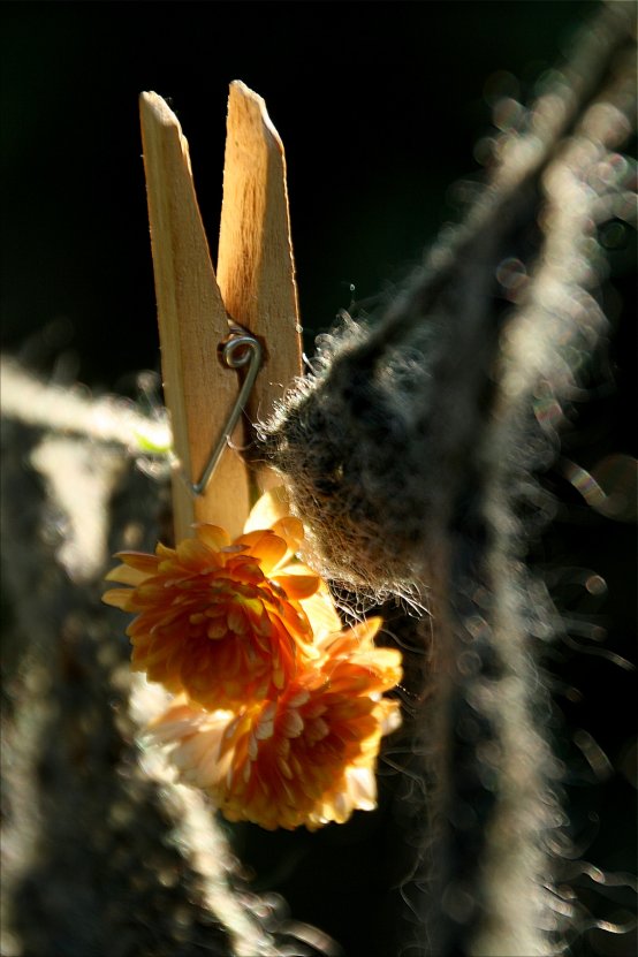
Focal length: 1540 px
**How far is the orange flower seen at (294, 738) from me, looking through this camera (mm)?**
192 millimeters, roughly.

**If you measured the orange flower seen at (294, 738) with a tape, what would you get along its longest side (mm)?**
It's about 30 millimeters long.

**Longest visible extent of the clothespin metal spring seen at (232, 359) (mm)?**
22 millimeters end to end.

